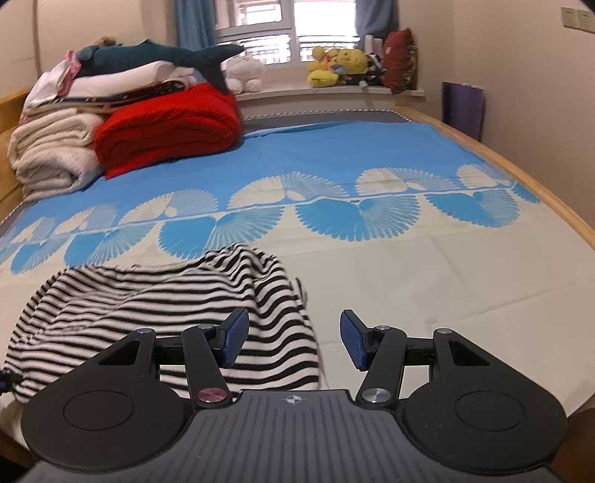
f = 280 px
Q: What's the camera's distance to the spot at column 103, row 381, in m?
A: 0.05
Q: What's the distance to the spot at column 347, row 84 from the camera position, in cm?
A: 130
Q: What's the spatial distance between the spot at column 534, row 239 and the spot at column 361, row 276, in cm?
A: 41
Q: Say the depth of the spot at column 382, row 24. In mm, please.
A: 1343
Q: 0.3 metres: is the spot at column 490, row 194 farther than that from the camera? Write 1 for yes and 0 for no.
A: 1
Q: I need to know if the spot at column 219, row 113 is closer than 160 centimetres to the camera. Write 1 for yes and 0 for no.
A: 1
